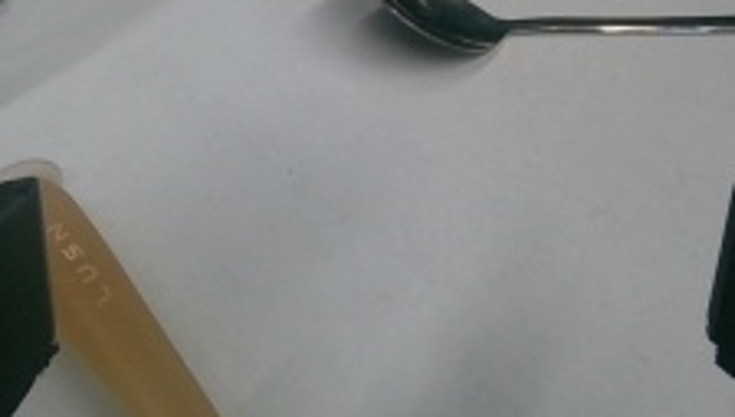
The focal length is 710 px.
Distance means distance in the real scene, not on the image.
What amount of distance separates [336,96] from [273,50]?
2.4 cm

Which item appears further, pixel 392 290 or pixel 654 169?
pixel 654 169

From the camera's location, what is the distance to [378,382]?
0.149 metres

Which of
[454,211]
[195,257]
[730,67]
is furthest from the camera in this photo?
[730,67]

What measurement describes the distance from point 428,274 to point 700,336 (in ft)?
0.209

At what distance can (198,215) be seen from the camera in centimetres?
16.3

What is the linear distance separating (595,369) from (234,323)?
7.8 cm

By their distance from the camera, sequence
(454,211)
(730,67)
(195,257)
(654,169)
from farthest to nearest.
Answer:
(730,67) > (654,169) > (454,211) > (195,257)

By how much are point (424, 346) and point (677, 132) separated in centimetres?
10.6

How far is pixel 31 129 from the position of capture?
0.168 metres

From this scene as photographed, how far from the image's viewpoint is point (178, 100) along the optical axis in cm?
18.2

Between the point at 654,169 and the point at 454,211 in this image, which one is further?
the point at 654,169

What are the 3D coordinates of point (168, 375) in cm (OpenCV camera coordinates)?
(-3.6, 3.0, 12.9)

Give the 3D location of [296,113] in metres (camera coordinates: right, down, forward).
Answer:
(-0.019, -0.025, 0.187)

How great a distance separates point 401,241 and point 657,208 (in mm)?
71

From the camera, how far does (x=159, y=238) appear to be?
0.158m

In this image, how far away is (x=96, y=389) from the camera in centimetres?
13.6

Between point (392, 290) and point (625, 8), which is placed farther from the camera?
point (625, 8)

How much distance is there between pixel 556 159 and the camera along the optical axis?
0.194m

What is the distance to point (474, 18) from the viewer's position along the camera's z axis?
21.3 cm

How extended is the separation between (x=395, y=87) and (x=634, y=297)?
0.267 ft

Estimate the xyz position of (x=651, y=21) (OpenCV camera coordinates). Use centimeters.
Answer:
(9.3, -6.2, 23.7)

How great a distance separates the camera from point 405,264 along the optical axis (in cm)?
16.6
